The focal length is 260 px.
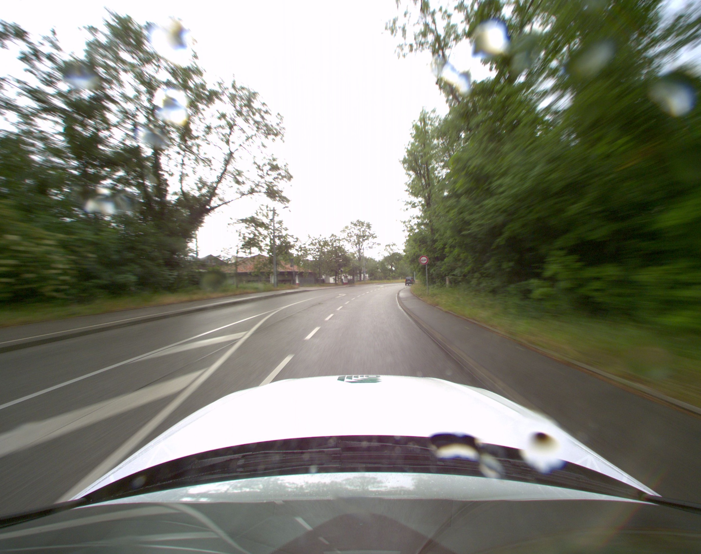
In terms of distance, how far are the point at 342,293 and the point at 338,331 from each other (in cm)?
1737

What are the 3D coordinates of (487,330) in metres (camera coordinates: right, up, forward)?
(3.19, -1.32, 6.34)

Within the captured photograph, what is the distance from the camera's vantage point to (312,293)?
23.9 metres

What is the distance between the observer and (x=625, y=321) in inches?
194

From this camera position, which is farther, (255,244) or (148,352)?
(255,244)

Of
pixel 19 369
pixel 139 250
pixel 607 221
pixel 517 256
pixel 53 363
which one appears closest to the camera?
pixel 19 369

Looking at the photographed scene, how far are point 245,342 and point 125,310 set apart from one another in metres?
8.86

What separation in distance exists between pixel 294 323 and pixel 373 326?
2.64 m

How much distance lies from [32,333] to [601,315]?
1362cm

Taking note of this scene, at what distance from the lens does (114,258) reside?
43.6 ft

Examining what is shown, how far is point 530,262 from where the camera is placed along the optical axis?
27.4 ft

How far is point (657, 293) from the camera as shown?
4422mm

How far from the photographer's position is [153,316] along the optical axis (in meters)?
9.25

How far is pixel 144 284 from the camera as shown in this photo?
562 inches

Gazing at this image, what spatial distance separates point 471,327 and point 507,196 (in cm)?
331

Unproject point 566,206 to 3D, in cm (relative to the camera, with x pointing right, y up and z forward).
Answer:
(464, 150, 577)

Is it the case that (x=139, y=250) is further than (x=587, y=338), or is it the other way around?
(x=139, y=250)

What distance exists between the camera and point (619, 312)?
537 cm

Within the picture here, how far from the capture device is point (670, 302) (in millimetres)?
4320

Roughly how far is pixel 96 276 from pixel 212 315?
20.0ft

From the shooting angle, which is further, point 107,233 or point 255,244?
point 255,244

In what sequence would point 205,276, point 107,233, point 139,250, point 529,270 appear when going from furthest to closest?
1. point 205,276
2. point 139,250
3. point 107,233
4. point 529,270

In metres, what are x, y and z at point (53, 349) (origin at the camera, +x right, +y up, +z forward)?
(-6.41, -1.56, 5.57)
